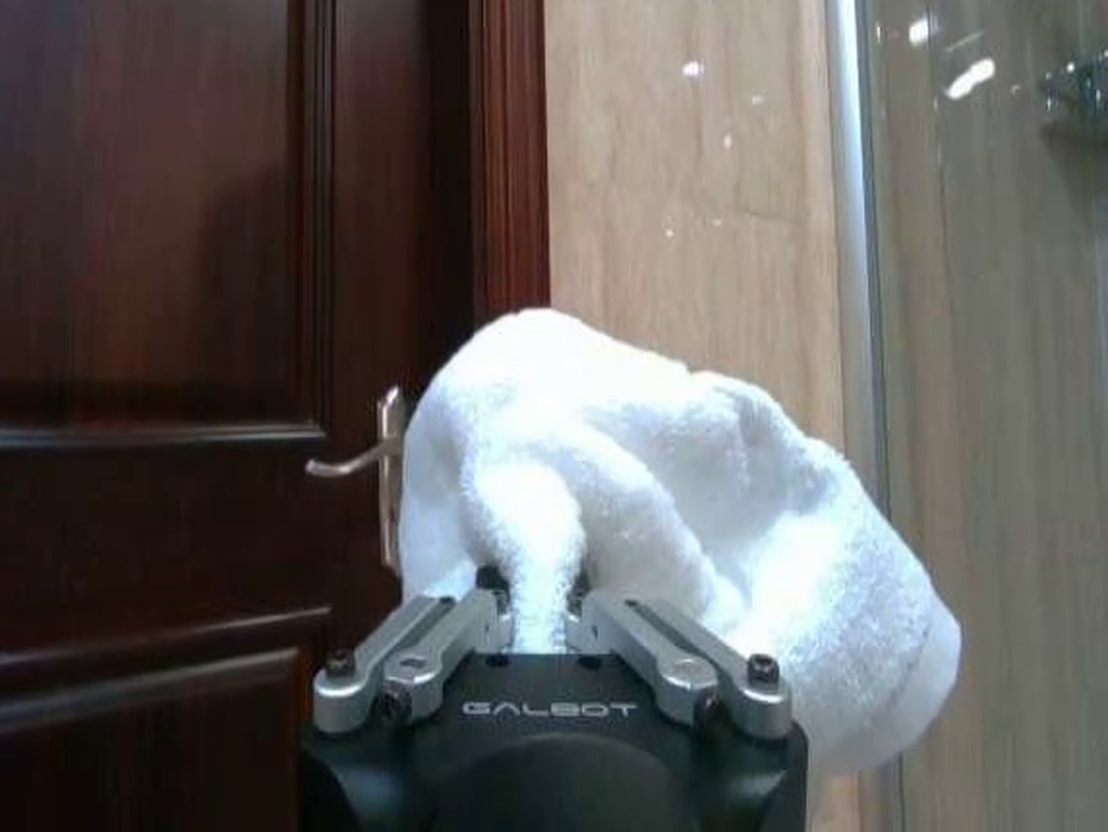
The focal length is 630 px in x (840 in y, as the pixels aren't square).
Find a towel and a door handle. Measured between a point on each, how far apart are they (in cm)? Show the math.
Towel: pixel (569, 449), depth: about 19.2 cm
Door handle: pixel (393, 407), depth: about 67.1 cm
Gap in the image plane: about 13.0 cm
Depth gap = 67.1 - 19.2 = 47.9 cm
Total distance = sqrt(gap in the image plane^2 + depth gap^2) = sqrt(13.0^2 + 47.9^2) = 49.6 cm
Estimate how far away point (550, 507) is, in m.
0.184
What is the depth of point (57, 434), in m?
0.542
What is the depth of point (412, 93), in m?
0.703
